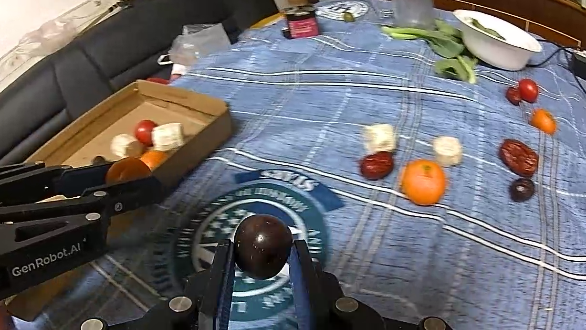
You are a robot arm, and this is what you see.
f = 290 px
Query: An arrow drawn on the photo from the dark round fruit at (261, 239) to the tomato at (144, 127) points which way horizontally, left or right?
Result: Left.
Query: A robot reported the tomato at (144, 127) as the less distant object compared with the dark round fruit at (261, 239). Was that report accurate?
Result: No.
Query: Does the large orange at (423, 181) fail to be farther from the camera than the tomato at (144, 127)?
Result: Yes.
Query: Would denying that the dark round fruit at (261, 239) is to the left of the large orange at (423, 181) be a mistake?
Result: Yes.
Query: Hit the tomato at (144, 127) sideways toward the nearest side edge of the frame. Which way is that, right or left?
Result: Left.
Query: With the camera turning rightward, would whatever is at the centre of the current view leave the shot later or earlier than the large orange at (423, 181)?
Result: Earlier.
